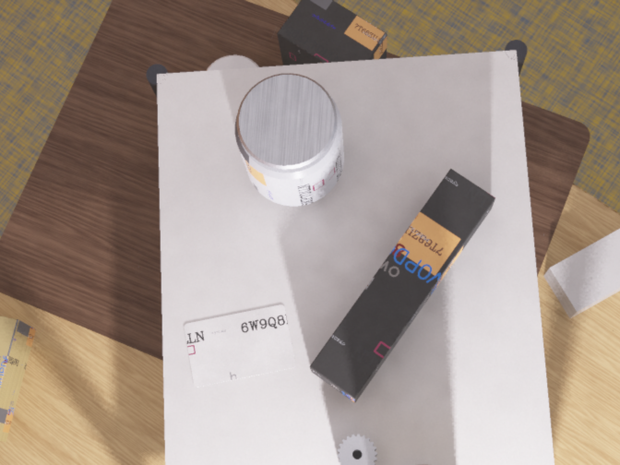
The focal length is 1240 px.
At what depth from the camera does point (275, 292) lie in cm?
104.0

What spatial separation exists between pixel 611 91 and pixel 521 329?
1.162m

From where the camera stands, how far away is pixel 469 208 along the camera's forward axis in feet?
3.305

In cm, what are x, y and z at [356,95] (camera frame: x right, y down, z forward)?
(4.0, -11.9, 107.5)

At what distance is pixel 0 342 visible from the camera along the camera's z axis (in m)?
1.286

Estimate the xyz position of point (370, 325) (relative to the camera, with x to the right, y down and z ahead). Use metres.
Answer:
(0.048, 0.074, 0.990)

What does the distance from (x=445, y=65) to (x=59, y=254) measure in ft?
1.721

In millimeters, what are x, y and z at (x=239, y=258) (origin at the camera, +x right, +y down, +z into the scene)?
(-60, 22, 1048)

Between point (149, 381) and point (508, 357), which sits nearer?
point (508, 357)

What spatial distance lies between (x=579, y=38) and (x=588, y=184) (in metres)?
0.257

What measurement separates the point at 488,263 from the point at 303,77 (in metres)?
0.225

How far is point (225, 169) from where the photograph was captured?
1.066 metres

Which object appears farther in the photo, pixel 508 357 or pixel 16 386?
pixel 16 386

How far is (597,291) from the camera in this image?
1.296m

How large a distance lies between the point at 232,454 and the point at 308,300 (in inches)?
5.58

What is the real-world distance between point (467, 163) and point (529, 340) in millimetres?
158

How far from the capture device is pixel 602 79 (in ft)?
6.879

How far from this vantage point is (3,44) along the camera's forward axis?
2164 mm

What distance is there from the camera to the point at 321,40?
4.069ft

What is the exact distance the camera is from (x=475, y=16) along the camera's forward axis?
2.133 meters
